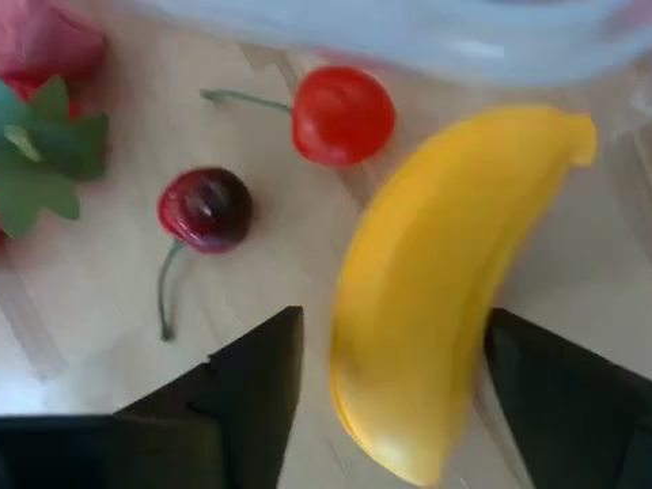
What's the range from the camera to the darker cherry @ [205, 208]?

4.4 in

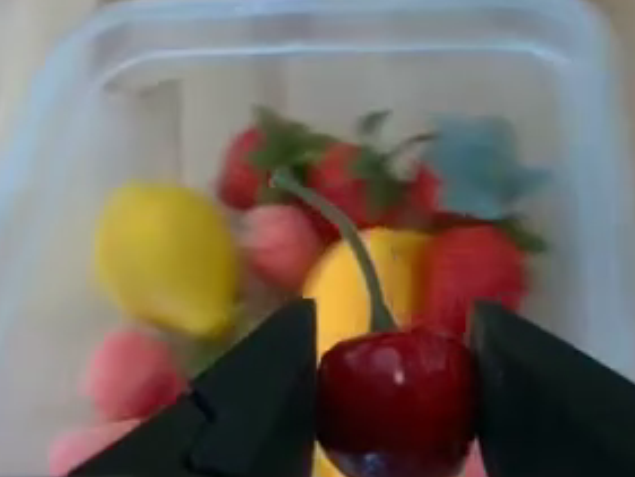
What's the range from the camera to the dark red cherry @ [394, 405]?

3.7 in

